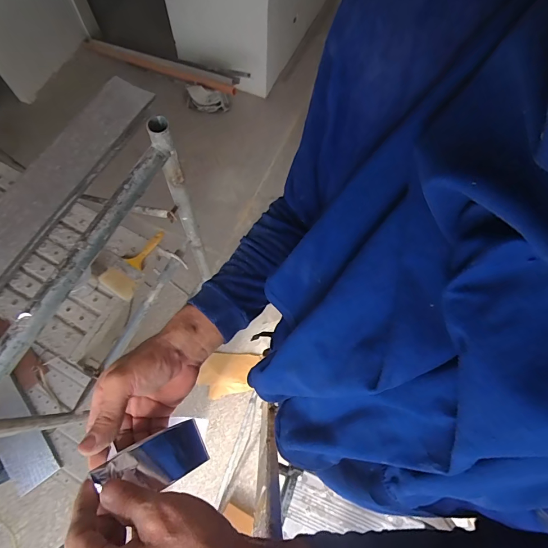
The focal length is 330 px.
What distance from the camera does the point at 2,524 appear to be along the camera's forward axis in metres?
1.660

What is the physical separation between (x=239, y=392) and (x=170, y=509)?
1.934 meters

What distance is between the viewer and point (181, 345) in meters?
0.341

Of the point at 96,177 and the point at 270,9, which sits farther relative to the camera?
the point at 270,9

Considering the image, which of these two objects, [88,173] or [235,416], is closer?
[88,173]

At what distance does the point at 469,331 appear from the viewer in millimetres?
142

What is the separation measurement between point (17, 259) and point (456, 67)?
108.4 cm

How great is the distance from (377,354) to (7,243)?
1.085 m

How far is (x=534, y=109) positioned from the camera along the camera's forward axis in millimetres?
117

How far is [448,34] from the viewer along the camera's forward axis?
165 millimetres

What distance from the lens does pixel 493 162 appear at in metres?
0.124

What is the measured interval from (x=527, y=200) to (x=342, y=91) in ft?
0.464

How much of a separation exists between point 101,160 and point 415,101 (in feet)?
3.639

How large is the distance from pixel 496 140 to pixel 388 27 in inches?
4.05

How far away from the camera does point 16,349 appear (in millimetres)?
482

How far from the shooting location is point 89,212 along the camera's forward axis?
0.984 meters

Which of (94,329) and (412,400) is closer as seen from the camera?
(412,400)

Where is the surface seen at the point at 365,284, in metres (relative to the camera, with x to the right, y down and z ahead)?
(0.056, 0.007, 0.203)

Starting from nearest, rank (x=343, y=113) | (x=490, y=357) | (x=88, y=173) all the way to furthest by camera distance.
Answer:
(x=490, y=357), (x=343, y=113), (x=88, y=173)

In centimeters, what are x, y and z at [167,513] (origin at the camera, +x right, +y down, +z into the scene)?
(-7.7, 17.4, 22.9)

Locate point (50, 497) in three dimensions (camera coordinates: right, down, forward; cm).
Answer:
(-123.4, 123.6, 172.3)

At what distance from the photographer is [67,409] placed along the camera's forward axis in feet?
4.848

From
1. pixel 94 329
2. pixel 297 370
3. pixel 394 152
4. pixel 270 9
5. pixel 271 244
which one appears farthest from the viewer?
pixel 270 9
